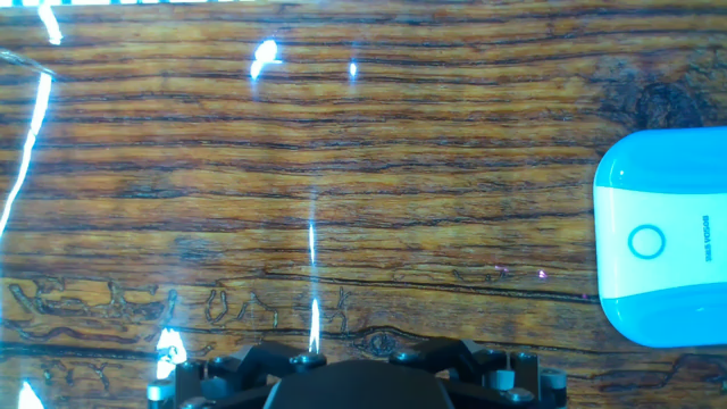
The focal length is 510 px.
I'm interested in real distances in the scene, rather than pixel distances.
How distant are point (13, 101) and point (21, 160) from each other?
4.7 cm

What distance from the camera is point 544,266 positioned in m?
0.41

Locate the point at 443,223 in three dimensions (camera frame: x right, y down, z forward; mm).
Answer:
(62, 19, 414)

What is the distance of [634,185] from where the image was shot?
1.278 ft

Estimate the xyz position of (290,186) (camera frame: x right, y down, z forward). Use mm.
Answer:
(-61, -10, 408)

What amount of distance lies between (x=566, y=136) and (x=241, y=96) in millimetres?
263

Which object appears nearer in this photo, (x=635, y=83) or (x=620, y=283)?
(x=620, y=283)

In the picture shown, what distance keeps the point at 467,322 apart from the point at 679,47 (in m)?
0.28

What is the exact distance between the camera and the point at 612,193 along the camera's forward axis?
0.39m

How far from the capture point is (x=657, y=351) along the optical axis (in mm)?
415

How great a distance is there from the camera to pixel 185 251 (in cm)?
40.6

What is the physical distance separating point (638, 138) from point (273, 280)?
12.07 inches

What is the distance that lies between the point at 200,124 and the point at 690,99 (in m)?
0.40

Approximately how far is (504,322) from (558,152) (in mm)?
143

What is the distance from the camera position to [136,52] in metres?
0.41

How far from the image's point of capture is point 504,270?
0.41 m

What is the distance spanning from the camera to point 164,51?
409 millimetres

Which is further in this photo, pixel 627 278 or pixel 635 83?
pixel 635 83

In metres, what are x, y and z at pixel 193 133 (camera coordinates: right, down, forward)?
(-0.137, -0.053, 0.408)

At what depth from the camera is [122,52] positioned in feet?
1.34
